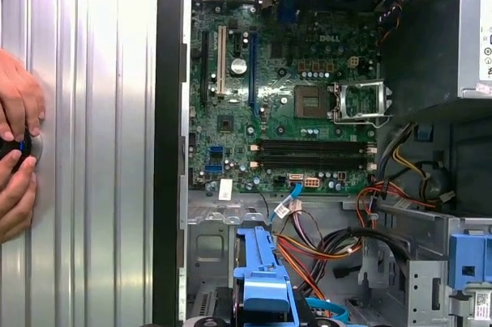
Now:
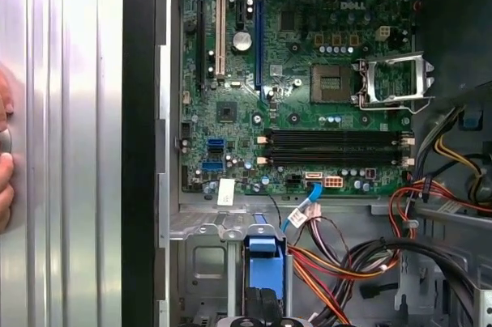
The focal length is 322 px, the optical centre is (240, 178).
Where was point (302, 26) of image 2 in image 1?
[288, 54]
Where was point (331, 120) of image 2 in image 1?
[310, 131]
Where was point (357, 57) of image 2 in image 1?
[332, 81]
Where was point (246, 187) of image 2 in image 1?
[241, 186]
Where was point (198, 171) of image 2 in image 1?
[201, 173]
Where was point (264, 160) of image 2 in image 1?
[256, 164]
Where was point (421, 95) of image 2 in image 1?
[382, 114]
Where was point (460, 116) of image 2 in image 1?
[415, 130]
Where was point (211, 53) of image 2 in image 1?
[213, 75]
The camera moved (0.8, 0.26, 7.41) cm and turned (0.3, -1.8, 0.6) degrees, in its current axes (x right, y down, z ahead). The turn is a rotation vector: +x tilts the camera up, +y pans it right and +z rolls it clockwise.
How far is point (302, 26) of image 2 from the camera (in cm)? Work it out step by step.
In image 1: (288, 54)
Lens distortion: small
Without the rotation = (288, 54) rotated by (-0.3, 1.8, -0.6) degrees = (297, 55)
Shift in y = 55 - 26 = 29 px
Pixels from centre = 55 - 178 = -123 px
Depth = (focal length * move down - pixels from centre * move ahead) / shift = (322 * 0.26 - (-123) * 7.41) / 29 = (83.72 - (-911.43)) / 29 = 995.15 / 29 = 34.3 cm
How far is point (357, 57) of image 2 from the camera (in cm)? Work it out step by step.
In image 1: (332, 81)
Lens distortion: small
Without the rotation = (332, 81) rotated by (-0.3, 1.8, -0.6) degrees = (342, 81)
Shift in y = 81 - 57 = 24 px
Pixels from centre = 81 - 178 = -97 px
Depth = (focal length * move down - pixels from centre * move ahead) / shift = (322 * 0.26 - (-97) * 7.41) / 24 = (83.72 - (-718.77)) / 24 = 802.49 / 24 = 33.4 cm
